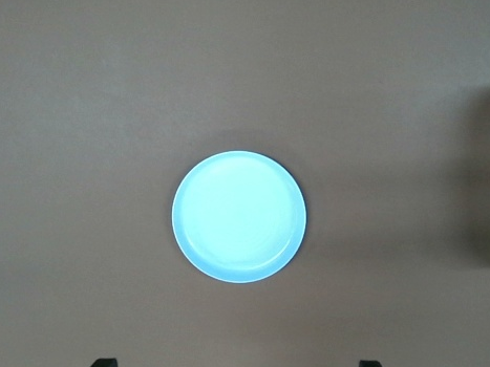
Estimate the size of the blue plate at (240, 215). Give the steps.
Physical size ≈ 18.8 cm
Opposite edges: (171, 217), (306, 217)
Size in the image = 306 - 171 = 135 px
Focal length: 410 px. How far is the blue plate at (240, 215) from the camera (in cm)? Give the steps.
Depth = focal length × physical size / size in the image = 410 × 18.8 / 135 = 57.1 cm
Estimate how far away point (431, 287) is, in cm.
60.2
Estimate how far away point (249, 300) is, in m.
0.609
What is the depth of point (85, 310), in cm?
61.5
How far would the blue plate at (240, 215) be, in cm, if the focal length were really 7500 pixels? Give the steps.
Depth = focal length × physical size / size in the image = 7500 × 18.8 / 135 = 1044.4 cm
